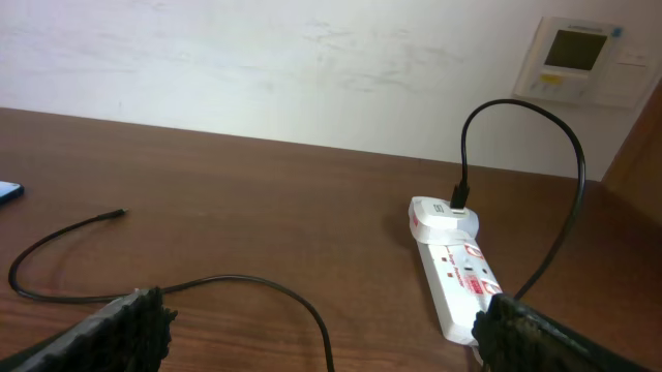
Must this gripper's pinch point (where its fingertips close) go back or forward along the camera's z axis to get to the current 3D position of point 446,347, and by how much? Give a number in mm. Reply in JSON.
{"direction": "forward", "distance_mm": 190}

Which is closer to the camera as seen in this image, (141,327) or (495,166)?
(141,327)

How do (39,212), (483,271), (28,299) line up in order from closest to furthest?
(28,299)
(483,271)
(39,212)

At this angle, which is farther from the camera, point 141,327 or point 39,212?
point 39,212

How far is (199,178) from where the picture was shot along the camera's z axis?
47.5 cm

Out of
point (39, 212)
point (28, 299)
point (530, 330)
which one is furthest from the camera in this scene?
point (39, 212)

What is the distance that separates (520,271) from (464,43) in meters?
0.364

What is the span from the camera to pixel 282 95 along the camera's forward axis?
586 mm

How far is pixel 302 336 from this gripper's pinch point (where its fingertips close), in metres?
0.205

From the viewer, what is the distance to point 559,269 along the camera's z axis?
0.398 meters

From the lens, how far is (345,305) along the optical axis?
311 mm

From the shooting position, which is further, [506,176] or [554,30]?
[506,176]

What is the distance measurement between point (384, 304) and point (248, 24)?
46.4 cm

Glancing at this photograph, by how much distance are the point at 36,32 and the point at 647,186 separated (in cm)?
104.3

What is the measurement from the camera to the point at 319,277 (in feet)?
1.106

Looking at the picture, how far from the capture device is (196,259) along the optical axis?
0.337 metres

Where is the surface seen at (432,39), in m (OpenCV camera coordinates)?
(0.169, -0.234, 0.540)

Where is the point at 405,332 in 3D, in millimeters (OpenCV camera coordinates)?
(68, 130, 294)

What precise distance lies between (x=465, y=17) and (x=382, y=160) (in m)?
0.265

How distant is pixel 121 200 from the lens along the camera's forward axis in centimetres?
40.6

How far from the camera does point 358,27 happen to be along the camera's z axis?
0.533 m

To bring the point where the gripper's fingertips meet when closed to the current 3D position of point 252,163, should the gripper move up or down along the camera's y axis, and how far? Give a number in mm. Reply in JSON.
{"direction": "up", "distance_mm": 68}

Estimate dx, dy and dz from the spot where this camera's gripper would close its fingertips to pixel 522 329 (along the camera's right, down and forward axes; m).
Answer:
(0.045, -0.002, -0.018)

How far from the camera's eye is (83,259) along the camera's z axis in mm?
317

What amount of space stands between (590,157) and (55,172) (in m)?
0.878

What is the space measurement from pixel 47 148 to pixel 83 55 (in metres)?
0.175

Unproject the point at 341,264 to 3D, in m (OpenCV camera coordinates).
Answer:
(0.015, 0.085, 0.360)
